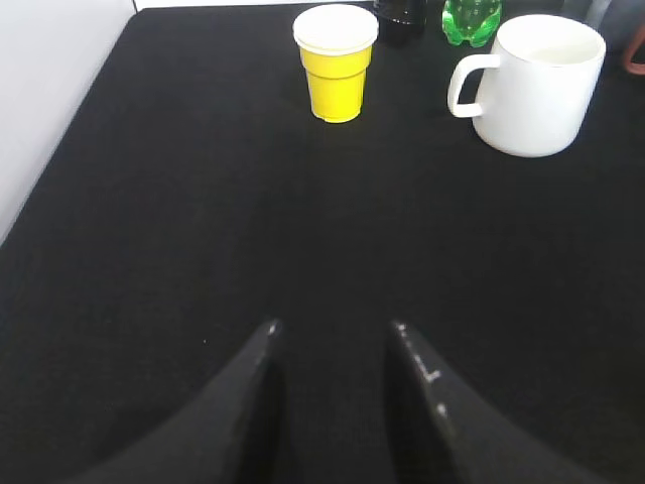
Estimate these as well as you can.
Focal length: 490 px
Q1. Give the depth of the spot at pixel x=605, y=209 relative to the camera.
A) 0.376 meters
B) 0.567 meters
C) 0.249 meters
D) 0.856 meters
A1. A

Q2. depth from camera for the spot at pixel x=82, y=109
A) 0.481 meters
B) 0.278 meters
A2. A

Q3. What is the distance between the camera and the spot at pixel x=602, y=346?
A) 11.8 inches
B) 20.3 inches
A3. A

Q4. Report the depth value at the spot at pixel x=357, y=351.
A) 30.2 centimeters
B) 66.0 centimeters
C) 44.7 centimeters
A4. A

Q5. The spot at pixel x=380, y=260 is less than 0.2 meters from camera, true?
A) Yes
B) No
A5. B

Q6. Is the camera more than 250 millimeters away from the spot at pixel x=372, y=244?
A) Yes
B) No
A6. A

